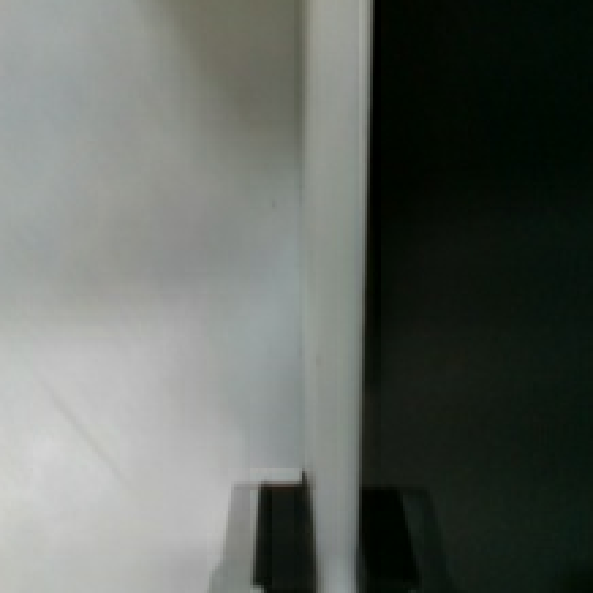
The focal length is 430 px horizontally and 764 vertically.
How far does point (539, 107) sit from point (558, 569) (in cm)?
7.2

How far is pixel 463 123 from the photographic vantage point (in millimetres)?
90

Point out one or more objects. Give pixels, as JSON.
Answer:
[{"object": "tray floor", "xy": [140, 289]}]

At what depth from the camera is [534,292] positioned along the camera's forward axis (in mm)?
99

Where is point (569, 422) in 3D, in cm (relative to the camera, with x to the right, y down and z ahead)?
(6.8, 1.8, 10.7)

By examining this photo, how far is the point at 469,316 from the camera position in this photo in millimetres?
99

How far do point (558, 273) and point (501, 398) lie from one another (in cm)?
2.1

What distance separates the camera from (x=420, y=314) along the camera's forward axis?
9.8 centimetres

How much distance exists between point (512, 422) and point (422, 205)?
0.132 feet

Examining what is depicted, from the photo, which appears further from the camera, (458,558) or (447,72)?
(458,558)

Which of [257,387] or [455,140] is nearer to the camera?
[455,140]

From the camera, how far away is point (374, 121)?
3.71 inches

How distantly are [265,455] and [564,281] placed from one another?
76mm

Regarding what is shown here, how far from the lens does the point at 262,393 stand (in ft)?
0.364

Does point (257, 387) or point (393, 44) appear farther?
point (257, 387)

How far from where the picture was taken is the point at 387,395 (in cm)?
10.3

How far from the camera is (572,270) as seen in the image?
0.098m

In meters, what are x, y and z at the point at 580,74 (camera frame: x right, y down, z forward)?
(0.060, -0.026, 0.090)
